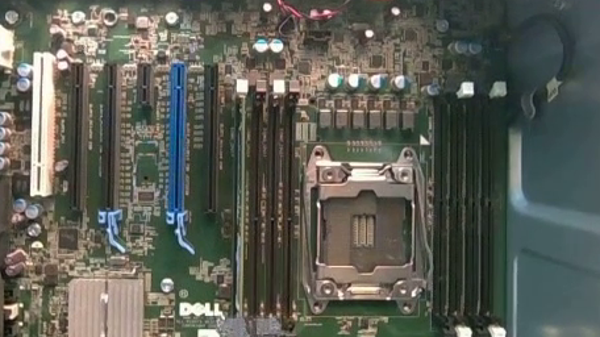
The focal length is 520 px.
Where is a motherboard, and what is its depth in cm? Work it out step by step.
Location: (219, 161)
Edge pixels: (14, 196), (505, 191)
Span in the image = sqrt((505 - 14)^2 + (196 - 191)^2) = 491 px
Real span ≈ 30.6 cm
Depth = focal length * real span / span in the image = 520 * 30.6 / 491 = 32.4 cm
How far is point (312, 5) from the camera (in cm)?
32.5
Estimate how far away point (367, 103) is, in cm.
32.5
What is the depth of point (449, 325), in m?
0.310
